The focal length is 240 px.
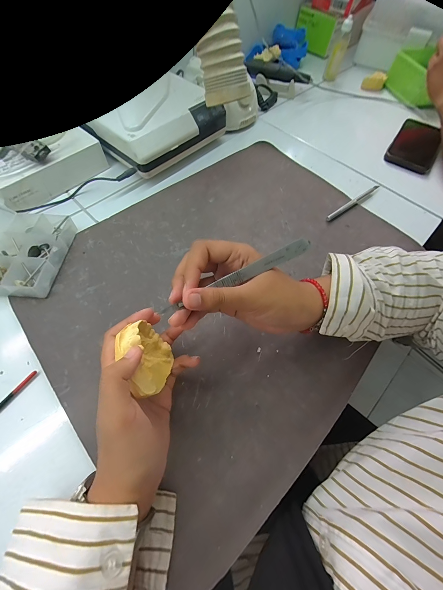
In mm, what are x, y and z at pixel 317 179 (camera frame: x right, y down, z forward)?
(162, -195, 414)

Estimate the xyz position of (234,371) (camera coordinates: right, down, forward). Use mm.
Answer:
(14, 83, 266)

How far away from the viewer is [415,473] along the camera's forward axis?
0.574 feet

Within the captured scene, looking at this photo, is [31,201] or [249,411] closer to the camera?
[249,411]

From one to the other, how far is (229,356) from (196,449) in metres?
0.094

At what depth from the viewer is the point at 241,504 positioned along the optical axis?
0.707ft

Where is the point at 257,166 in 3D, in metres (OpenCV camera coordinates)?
(0.063, -0.224, 0.427)

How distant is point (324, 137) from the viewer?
0.765 meters

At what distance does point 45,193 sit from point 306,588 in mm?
512

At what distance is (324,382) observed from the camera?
0.878ft

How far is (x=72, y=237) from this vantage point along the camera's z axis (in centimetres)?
34.1

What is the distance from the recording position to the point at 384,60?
620mm

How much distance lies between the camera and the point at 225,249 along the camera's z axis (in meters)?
0.201

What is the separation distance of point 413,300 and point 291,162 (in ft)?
1.046

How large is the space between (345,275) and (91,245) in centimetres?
32.0

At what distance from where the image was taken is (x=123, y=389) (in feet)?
0.536

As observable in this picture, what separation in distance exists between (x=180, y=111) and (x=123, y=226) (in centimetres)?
20.5

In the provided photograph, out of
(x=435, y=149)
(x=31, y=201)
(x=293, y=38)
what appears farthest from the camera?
(x=293, y=38)

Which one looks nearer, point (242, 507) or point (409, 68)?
point (242, 507)

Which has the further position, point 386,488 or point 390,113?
point 390,113

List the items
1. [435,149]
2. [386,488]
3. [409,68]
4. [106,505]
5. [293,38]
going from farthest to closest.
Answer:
[293,38] > [409,68] > [435,149] > [386,488] > [106,505]

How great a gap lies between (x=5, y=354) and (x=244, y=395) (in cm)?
26.1

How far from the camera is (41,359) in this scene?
0.848 ft
